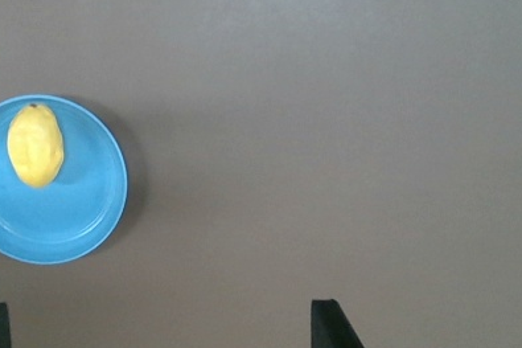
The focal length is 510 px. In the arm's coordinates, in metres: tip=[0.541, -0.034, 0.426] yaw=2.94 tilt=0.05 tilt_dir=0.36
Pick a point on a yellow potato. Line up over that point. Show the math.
Yellow potato: at (35, 138)
Where the gripper would land: (196, 123)
Offset right in the image ≈ -0.166 m
Offset up in the image ≈ -0.005 m
Image right, in the arm's axes = (cos(yaw), sin(yaw)) = (cos(2.94), sin(2.94)) = (-0.980, 0.200)
Image up, in the arm's axes = (-sin(yaw), cos(yaw)) = (-0.200, -0.980)
Move = offset right * image right + offset up * image up = -0.166 * (-0.980, 0.200) + (-0.005) * (-0.200, -0.980) = (0.164, -0.028) m
Goal = tip + move = (0.541, -0.034) + (0.164, -0.028) = (0.705, -0.062) m
Distance to move = sqrt(0.164^2 + (-0.028)^2) = 0.166 m
Lined up before moving (within 0.02 m)? 0.166 >= 0.02, so no
